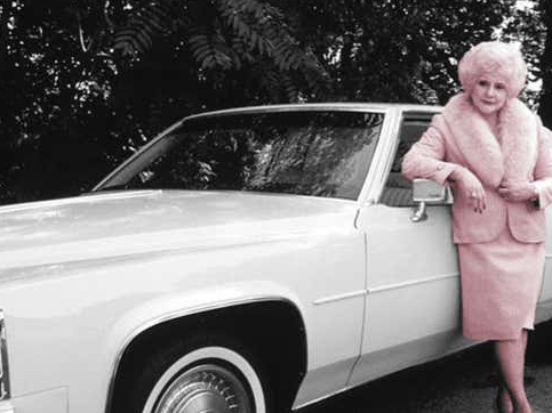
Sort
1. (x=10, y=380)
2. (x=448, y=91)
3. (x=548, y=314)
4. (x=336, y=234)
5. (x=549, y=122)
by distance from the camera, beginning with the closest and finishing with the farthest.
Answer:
(x=10, y=380) → (x=336, y=234) → (x=548, y=314) → (x=448, y=91) → (x=549, y=122)

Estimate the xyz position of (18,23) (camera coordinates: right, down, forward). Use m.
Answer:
(-1.91, -1.36, 6.16)

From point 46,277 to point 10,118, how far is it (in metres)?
4.25

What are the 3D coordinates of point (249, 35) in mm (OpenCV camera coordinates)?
(-152, -996, 4774)

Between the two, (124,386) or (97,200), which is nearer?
(124,386)

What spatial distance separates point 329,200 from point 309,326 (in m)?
0.64

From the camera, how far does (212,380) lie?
9.43 ft

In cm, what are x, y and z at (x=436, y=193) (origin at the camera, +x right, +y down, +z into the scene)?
(65, -5, 331)

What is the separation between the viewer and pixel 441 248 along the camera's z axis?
3588mm

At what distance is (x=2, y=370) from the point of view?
7.25 feet

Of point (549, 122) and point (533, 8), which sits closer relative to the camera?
point (549, 122)

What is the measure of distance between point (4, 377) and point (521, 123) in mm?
2358

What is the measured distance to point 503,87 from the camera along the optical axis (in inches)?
136

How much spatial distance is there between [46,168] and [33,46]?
964 millimetres

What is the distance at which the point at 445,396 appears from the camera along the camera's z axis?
4239 mm

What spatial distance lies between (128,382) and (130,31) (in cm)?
256

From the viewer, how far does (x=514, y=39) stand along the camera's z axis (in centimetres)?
1241

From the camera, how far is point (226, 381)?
292 centimetres

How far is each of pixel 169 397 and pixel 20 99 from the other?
13.7ft

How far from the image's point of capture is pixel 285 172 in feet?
12.2

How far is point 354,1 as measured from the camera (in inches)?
265

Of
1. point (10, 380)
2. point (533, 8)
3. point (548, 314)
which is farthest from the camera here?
point (533, 8)

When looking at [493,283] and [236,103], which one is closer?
[493,283]
